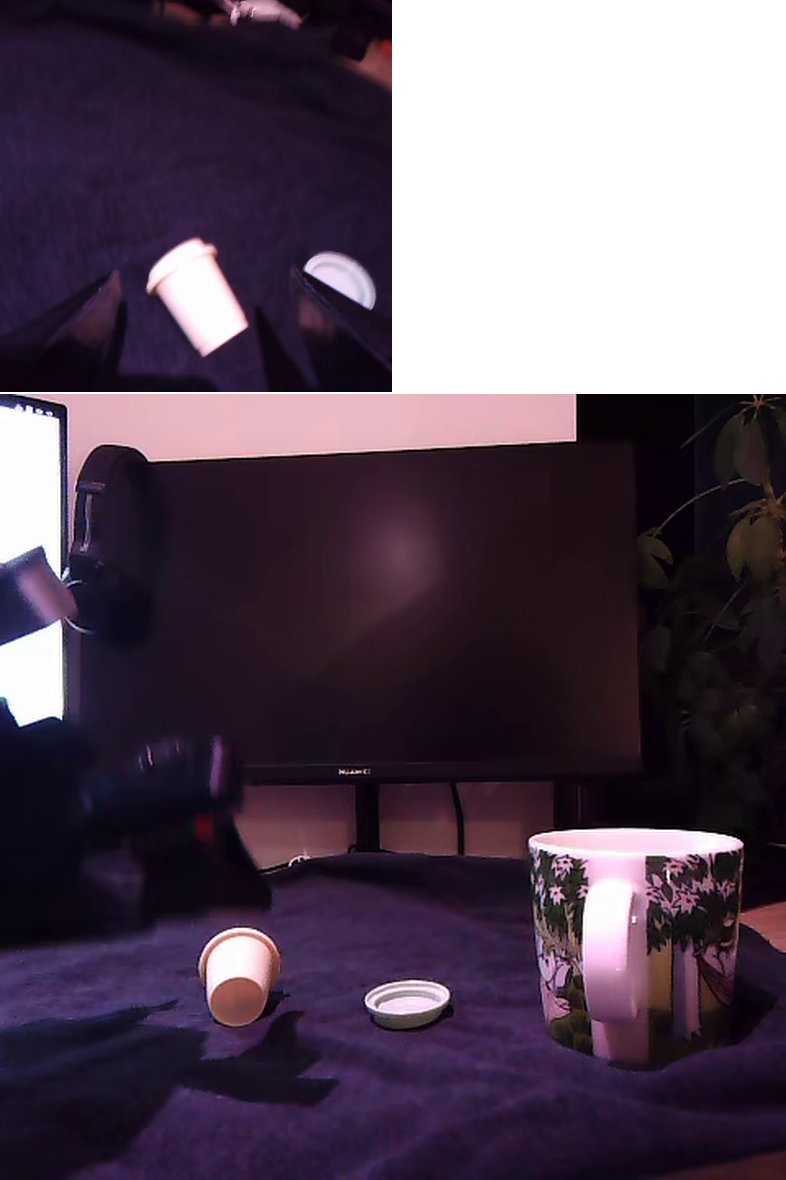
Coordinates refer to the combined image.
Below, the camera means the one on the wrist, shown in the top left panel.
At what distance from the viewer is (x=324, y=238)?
8.80 inches

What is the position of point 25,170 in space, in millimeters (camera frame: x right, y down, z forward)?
(-102, -15, 218)

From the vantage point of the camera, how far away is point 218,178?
0.802 feet

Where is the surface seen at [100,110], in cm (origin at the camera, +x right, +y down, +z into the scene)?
(-7.1, -6.4, 27.2)

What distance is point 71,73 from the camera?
0.967 ft

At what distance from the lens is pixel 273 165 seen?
10.34 inches

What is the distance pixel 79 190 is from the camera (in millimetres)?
215

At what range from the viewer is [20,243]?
18.3 centimetres

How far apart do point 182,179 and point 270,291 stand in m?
0.090

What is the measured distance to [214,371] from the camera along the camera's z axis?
15.8cm

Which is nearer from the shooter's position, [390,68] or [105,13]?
[105,13]

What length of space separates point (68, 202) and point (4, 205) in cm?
3.3

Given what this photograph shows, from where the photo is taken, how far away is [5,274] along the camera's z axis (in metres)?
0.171

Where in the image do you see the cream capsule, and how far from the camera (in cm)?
(194, 296), 15.6 cm

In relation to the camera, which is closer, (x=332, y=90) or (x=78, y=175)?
(x=78, y=175)

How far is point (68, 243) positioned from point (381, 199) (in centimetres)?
20.6

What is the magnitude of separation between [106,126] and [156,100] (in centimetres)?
5.2

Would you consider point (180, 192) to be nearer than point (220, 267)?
No
